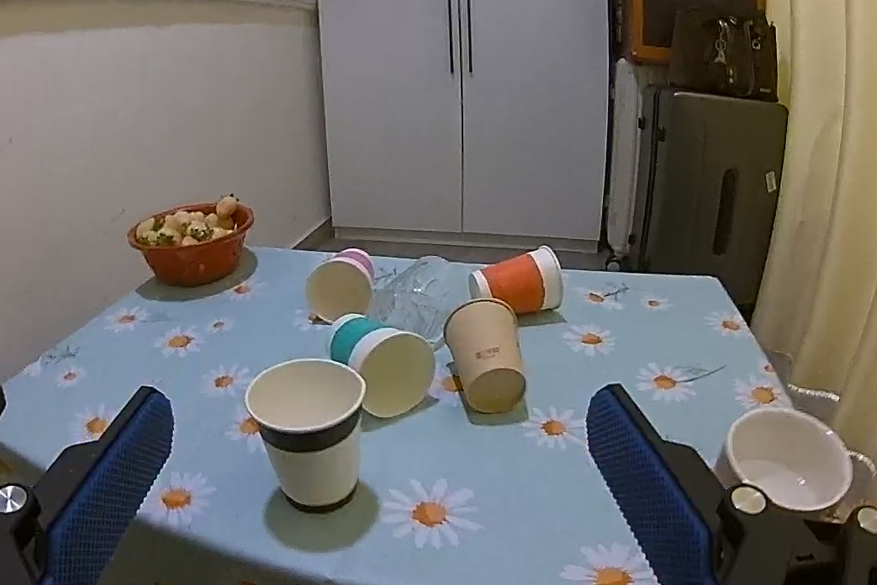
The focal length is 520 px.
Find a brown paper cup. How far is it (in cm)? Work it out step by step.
Location: (483, 327)
Edge pixels: (454, 360), (520, 351)
Size in pixels = √((520 − 454)² + (360 − 351)²) = 67 px
True size ≈ 5.6 cm
Depth = focal length × true size ÷ size in pixels = 520 × 5.6 ÷ 67 = 43.5 cm
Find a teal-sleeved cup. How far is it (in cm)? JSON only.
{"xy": [393, 361], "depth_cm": 40.9}
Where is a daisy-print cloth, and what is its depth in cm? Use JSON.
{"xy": [483, 582], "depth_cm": 26.2}
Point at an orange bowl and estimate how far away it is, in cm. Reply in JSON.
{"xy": [183, 266], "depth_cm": 64.7}
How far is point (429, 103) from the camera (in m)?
1.730
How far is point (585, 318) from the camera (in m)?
0.549
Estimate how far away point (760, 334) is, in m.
1.086
